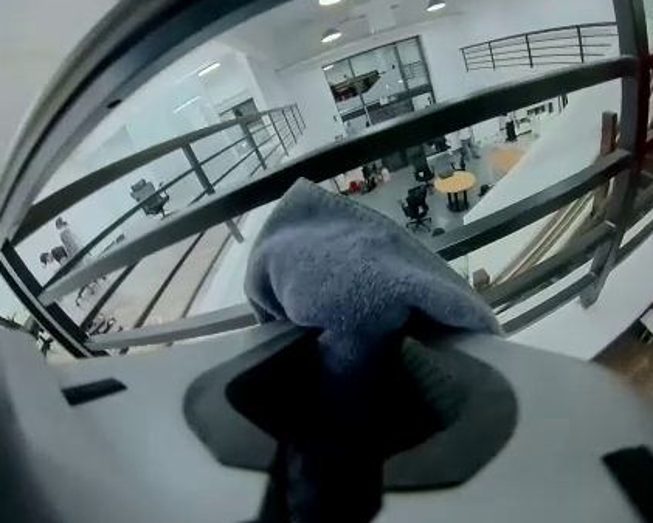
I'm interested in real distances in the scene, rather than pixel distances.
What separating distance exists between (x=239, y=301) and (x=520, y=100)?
57.56 inches

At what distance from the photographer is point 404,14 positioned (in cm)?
433.4

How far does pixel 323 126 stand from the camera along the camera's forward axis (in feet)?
24.591

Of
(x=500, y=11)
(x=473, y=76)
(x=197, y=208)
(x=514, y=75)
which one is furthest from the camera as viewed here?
(x=473, y=76)

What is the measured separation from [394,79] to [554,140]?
7.392 m

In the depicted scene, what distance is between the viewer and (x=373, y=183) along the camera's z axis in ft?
28.191

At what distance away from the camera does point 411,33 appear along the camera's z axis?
5194 mm

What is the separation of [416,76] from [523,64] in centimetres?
410.9

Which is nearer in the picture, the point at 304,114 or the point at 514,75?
the point at 514,75

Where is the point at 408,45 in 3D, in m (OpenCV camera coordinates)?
(2.926, -7.619, 5.818)

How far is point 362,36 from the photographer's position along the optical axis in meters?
5.120

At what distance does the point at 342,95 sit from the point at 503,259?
7701 millimetres

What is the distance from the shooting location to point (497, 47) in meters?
3.780

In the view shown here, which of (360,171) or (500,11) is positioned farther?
(360,171)

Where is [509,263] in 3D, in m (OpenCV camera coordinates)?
(2.351, 0.130, 2.580)

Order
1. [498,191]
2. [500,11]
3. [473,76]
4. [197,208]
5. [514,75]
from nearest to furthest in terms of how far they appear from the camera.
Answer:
[197,208] < [498,191] < [500,11] < [514,75] < [473,76]

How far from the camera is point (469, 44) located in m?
4.856

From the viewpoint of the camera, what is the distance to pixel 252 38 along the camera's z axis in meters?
3.326

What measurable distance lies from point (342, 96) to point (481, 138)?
5.958m

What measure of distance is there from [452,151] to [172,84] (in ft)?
31.664

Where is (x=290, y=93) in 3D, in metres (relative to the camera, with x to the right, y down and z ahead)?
(-1.358, -5.705, 6.741)

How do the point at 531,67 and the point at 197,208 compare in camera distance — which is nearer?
the point at 197,208

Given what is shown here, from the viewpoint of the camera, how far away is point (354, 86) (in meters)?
6.839
